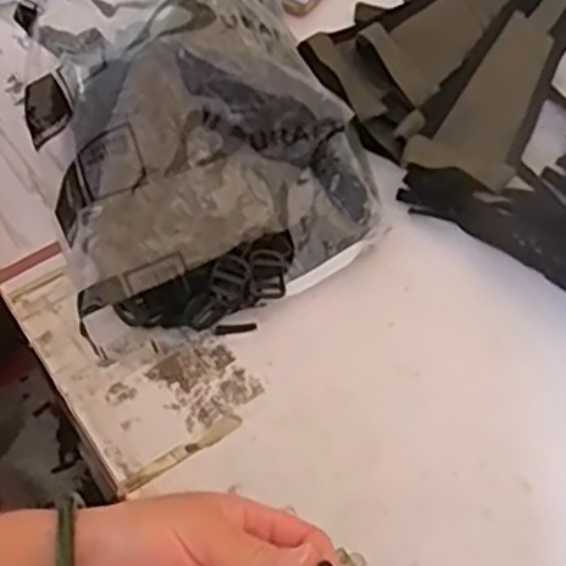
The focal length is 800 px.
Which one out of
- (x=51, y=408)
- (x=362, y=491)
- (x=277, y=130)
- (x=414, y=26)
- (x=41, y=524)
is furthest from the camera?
(x=51, y=408)

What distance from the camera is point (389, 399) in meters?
0.536

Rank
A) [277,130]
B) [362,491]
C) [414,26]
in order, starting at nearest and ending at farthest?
[362,491], [277,130], [414,26]

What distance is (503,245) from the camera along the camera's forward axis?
1.957 feet

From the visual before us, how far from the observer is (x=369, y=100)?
620mm

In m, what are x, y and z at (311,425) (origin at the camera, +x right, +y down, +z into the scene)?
(0.019, 0.093, 0.523)

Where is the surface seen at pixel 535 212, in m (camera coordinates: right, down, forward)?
(0.183, -0.051, 0.592)

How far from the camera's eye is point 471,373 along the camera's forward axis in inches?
21.54

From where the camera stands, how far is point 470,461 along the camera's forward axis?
513 mm

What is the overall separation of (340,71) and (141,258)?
22.5cm

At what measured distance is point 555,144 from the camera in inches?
25.18

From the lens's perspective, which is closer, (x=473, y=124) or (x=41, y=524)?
(x=41, y=524)

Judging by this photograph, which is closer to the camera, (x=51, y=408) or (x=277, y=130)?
(x=277, y=130)

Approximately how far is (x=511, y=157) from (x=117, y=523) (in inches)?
15.66

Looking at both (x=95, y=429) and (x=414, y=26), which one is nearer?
(x=95, y=429)

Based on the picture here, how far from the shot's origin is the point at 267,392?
1.752 ft

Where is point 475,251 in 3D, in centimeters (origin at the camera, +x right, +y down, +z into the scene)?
(14.2, -2.3, 59.8)

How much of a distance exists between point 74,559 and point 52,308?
0.804 feet

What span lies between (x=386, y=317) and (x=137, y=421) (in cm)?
18.7

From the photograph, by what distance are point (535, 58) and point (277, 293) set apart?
0.283 meters

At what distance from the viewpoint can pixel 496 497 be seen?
1.644ft

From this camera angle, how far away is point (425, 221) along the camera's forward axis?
1.999ft

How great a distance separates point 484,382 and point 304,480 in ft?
0.462
